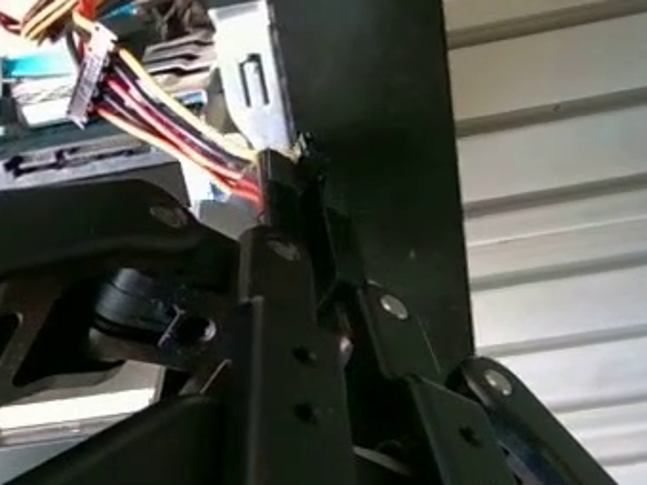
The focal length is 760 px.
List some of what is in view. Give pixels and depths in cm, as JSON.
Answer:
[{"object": "black case wall", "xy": [364, 38], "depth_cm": 16.1}]

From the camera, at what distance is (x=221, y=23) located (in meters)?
0.164

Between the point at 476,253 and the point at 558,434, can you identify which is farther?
the point at 476,253

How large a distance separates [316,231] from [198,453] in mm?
70

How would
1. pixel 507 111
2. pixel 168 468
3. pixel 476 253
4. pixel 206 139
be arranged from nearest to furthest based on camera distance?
pixel 168 468
pixel 206 139
pixel 507 111
pixel 476 253

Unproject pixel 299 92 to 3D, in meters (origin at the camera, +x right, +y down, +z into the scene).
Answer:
(-0.005, -0.032, 0.164)

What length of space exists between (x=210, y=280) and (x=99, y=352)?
0.068 ft

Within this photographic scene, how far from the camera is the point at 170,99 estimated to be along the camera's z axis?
0.155 meters

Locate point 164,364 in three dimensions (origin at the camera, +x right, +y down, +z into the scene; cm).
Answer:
(-2.4, 1.8, 11.0)

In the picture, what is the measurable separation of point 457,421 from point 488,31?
0.871 ft

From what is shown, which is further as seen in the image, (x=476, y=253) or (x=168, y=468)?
(x=476, y=253)

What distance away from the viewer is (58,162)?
0.190 meters

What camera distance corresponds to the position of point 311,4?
0.516 feet

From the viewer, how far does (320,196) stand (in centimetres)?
15.0

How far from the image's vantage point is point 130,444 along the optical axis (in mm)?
76

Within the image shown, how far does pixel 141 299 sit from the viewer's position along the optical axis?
0.352ft

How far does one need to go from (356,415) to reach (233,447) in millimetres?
36

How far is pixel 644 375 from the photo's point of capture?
1.331 ft
